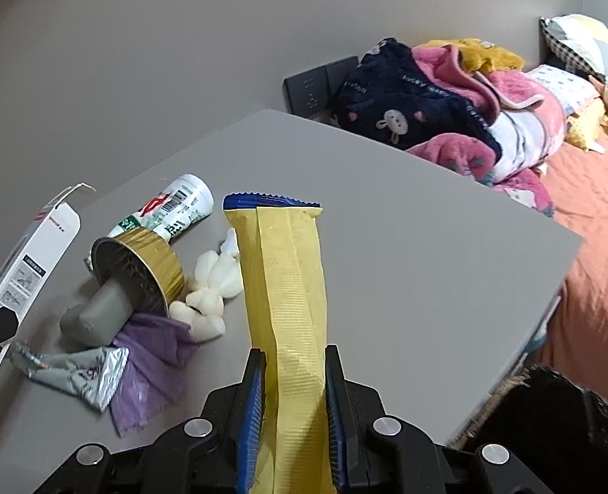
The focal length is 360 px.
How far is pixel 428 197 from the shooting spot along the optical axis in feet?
1.041

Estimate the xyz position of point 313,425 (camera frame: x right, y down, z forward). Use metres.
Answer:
(0.003, 0.050, 0.091)

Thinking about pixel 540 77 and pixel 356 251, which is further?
pixel 540 77

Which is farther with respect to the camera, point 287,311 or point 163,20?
point 163,20

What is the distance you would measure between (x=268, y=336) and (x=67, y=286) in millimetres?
323

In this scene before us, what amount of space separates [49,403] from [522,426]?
441 mm

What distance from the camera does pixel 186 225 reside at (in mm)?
331

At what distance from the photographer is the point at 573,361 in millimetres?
556

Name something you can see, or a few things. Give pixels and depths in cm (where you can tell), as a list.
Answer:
- purple wrapper (151, 374): 22.1 cm
- gold foil cup (142, 269): 23.7 cm
- silver sachet (78, 374): 22.0 cm
- black-lined bin (578, 467)
- yellow snack wrapper (286, 316): 11.4 cm

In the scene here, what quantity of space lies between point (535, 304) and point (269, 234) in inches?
7.85

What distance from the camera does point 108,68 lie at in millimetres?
375

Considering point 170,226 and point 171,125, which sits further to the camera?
point 171,125

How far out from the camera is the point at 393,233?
0.290 meters

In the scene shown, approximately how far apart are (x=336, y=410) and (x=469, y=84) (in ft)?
1.797

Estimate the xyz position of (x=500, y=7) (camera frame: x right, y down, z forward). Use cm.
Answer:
(65.2, -80.6, 84.6)

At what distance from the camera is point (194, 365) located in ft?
0.756

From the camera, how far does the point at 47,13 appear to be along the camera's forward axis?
0.280 metres

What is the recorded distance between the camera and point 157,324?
0.765 ft
